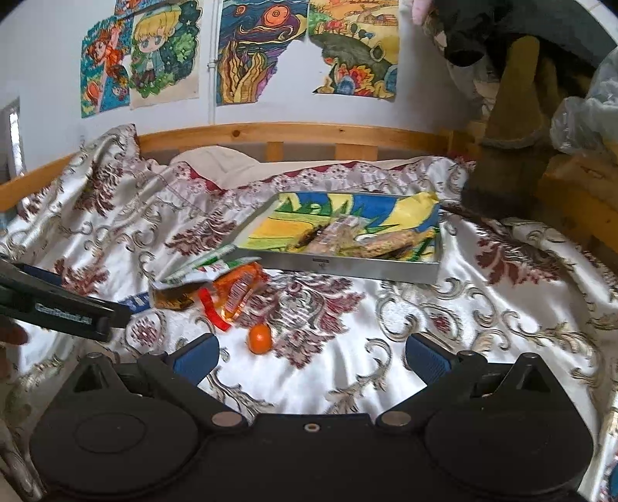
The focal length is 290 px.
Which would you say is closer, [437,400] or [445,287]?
[437,400]

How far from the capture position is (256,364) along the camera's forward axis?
297mm

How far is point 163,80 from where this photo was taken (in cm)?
67.0

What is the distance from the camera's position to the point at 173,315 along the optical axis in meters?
0.332

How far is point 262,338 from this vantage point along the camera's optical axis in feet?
1.025

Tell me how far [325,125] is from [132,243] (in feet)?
1.828

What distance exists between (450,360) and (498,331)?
0.980 feet

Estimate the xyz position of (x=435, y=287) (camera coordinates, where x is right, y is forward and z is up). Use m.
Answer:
(0.184, 0.405, -0.033)

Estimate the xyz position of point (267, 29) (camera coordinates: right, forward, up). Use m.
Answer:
(-0.130, 0.611, 0.674)

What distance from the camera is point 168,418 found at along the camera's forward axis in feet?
0.165

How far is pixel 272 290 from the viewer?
0.393 meters

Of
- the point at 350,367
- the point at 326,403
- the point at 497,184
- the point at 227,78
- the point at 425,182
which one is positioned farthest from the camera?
the point at 227,78

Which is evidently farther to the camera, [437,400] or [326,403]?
[326,403]

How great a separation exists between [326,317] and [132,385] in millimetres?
287

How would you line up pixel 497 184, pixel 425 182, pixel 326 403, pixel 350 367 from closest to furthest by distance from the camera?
pixel 326 403 → pixel 350 367 → pixel 497 184 → pixel 425 182

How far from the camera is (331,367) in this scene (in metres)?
0.293

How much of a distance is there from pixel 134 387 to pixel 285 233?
489mm

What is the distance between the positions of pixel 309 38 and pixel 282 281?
2.297 ft

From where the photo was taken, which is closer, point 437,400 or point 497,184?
point 437,400

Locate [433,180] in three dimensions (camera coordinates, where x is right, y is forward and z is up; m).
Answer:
(0.268, 0.581, 0.189)

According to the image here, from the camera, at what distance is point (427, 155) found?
0.735 metres

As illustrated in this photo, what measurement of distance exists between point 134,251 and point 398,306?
0.437 metres

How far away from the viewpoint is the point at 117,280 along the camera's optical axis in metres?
0.366
